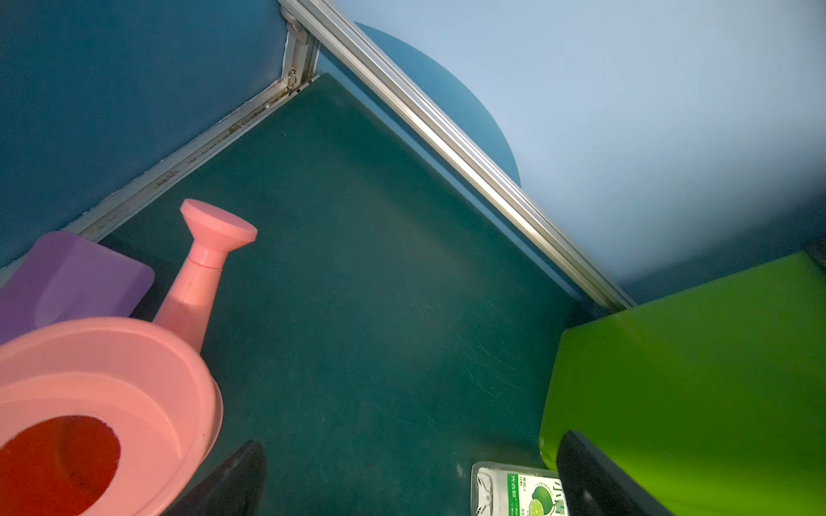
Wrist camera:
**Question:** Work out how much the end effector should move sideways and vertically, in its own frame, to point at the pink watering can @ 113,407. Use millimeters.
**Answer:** The gripper should go 134 mm left and 21 mm down.

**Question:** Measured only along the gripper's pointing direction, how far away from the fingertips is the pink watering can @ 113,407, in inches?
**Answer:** 1.3 in.

